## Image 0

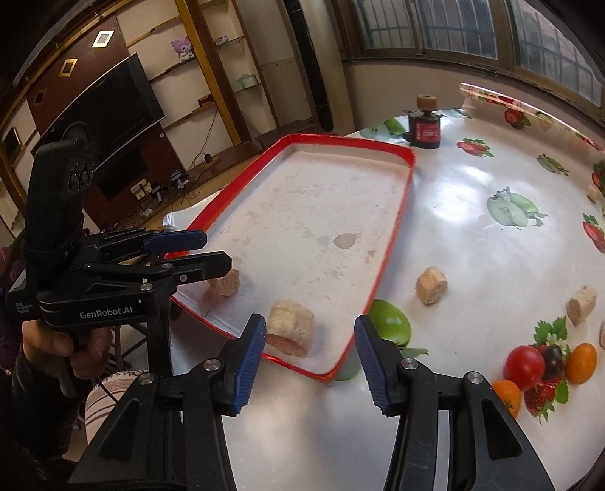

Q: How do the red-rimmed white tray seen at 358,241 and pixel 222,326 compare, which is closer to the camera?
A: Pixel 222,326 is in front.
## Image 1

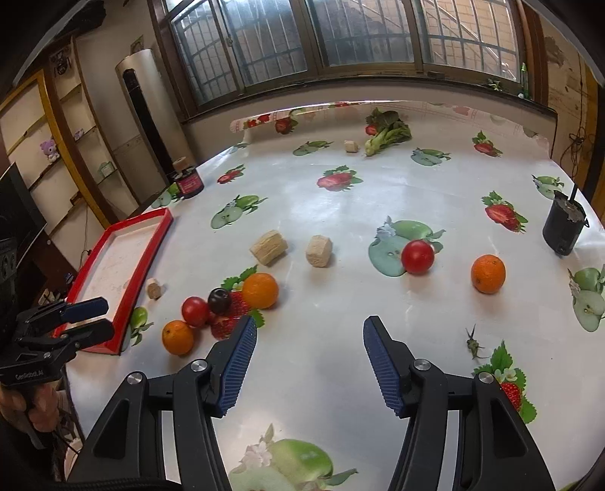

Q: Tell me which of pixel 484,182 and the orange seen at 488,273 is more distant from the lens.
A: My answer is pixel 484,182.
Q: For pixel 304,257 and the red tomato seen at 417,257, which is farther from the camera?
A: Pixel 304,257 lies farther out.
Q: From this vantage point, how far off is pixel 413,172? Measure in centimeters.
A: The depth is 34.0 cm.
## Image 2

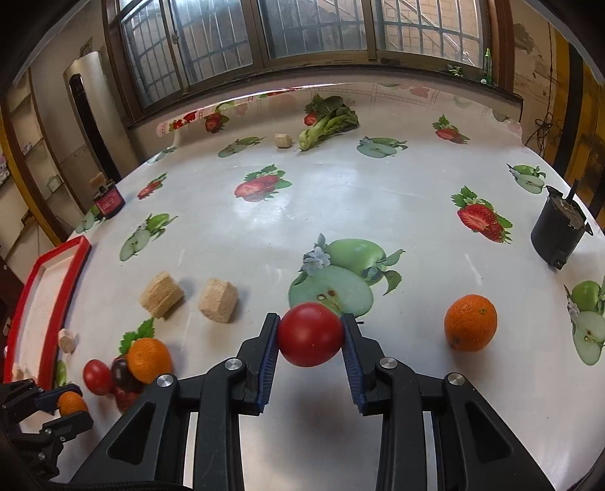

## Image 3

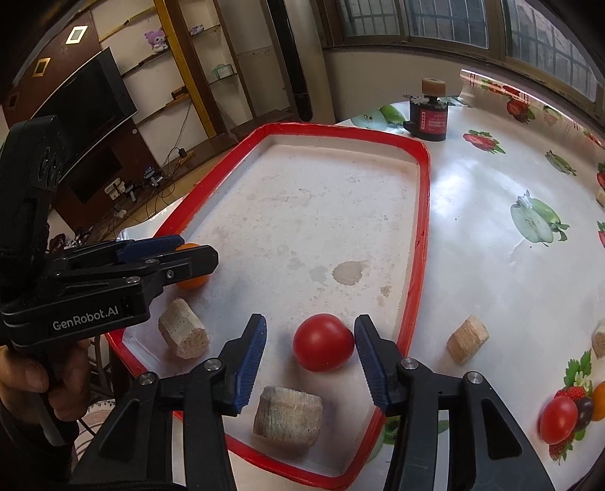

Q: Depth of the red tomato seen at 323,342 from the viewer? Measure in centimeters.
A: It's 11.2 cm away.
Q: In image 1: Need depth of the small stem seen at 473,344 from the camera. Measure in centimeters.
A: 14.8 cm.
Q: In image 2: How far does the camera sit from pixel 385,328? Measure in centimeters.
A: Depth: 14.4 cm.
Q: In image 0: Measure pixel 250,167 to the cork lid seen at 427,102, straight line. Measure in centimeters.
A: My estimate is 29.1 cm.
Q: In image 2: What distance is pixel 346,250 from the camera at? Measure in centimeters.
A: It's about 19.2 cm away.
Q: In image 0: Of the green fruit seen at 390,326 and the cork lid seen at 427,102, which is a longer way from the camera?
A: The cork lid is further.
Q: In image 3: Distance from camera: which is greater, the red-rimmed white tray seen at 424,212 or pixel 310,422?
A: The red-rimmed white tray seen at 424,212 is further away.
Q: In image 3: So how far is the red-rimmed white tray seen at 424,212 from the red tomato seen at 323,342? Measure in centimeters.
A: About 12.1 cm, straight-line.
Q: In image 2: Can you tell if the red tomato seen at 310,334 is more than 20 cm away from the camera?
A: No
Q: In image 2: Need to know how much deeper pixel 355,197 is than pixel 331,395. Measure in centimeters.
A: Pixel 355,197 is 11.8 cm farther back.
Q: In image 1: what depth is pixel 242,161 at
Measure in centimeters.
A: 54.5 cm, roughly.
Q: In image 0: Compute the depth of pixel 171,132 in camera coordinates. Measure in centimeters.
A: Looks like 151.6 cm.
